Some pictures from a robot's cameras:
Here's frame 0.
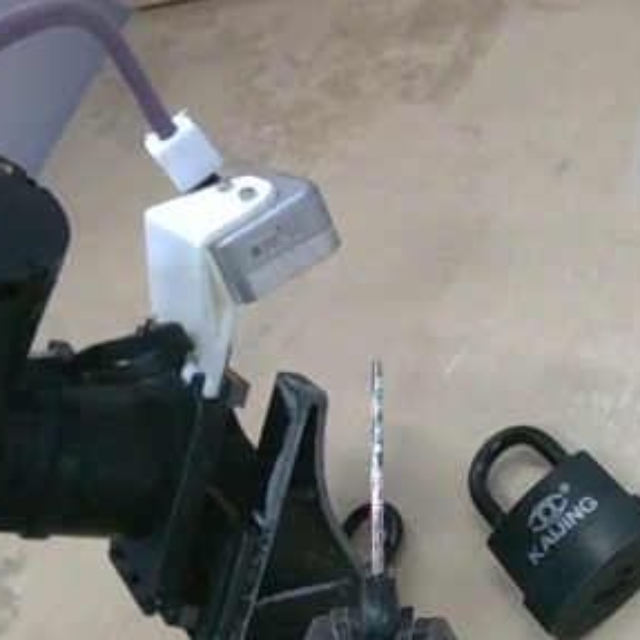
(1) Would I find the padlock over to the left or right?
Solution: right
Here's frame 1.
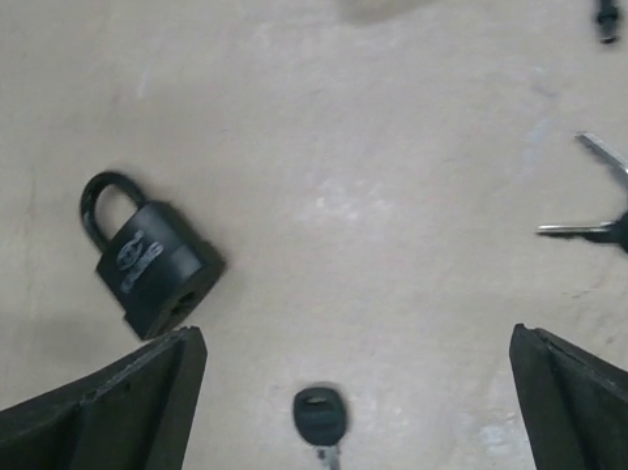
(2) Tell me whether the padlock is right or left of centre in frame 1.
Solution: left
